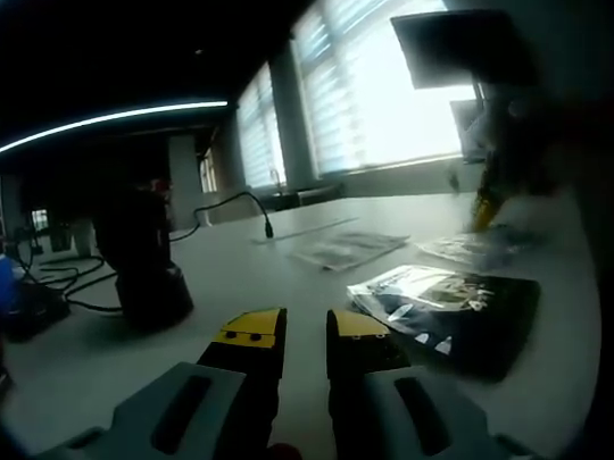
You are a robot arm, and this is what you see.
- From this vantage point, how far off is the stand at pixel (150, 266)?
- The depth of the stand at pixel (150, 266) is 0.6 feet.
- How far is it from the stand at pixel (150, 266) over to the dark packet at pixel (450, 312)?
- Measured in 3D, the distance from the stand at pixel (150, 266) to the dark packet at pixel (450, 312) is 0.9 feet.
- distance from camera to point (184, 120)?
- The camera depth at point (184, 120) is 12.7 feet.
- What depth does the camera see the dark packet at pixel (450, 312) at?
- The z-distance from the camera to the dark packet at pixel (450, 312) is 0.5 feet.
- ok so point (141, 106) and point (326, 123), which one is further away from the camera in this shot
- Of point (141, 106) and point (326, 123), the one with the larger depth is point (141, 106).
- distance camera point (362, 109)
- The depth of point (362, 109) is 5.6 feet.
- At what distance from the camera does point (307, 90) appear?
- Seen from the camera, point (307, 90) lies at a depth of 7.3 feet.
- Pick the farther one: point (339, 331) or point (285, 94).
- Between point (339, 331) and point (285, 94), the greater distance from the camera belongs to point (285, 94).
